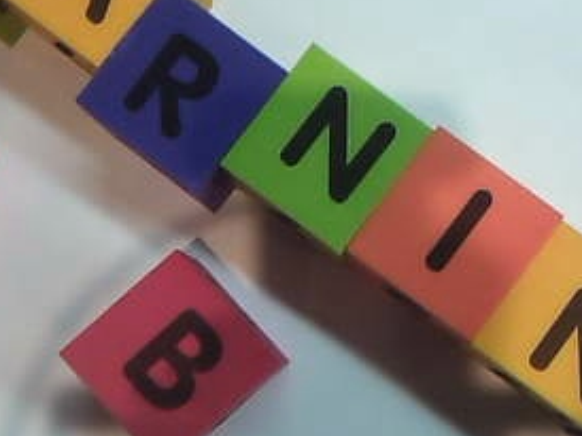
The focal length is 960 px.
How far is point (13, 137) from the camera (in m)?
0.36
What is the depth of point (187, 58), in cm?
31.3
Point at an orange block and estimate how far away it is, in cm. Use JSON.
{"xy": [453, 235], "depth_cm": 30.8}
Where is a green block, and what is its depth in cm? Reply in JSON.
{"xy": [330, 143], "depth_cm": 31.1}
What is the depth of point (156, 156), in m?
0.31
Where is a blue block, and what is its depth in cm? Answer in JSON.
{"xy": [183, 86], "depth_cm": 31.3}
